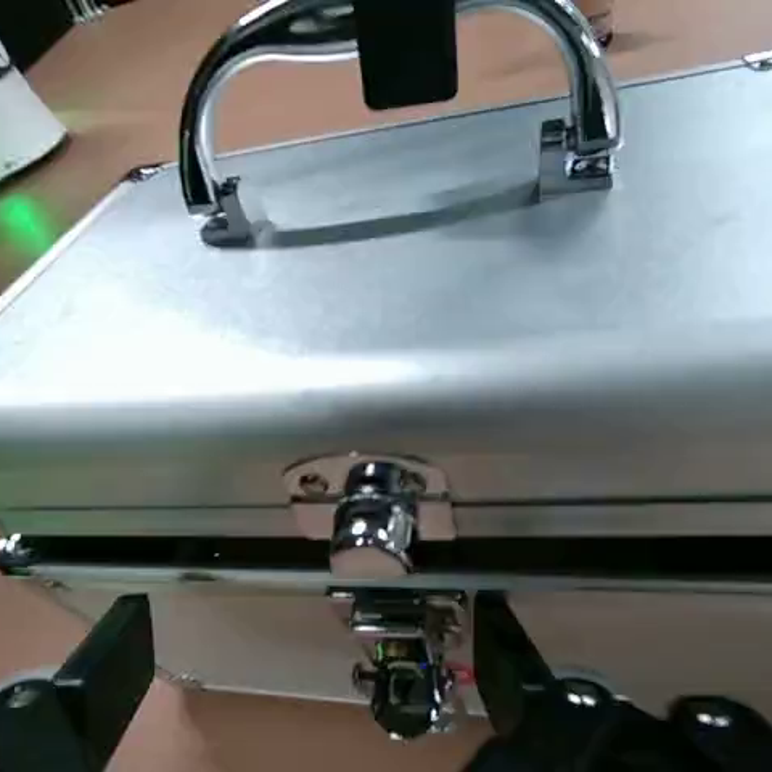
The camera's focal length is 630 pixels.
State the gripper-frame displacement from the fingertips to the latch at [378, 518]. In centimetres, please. Go 1.4 centimeters right, 3.6 centimeters up and 3.9 centimeters back.
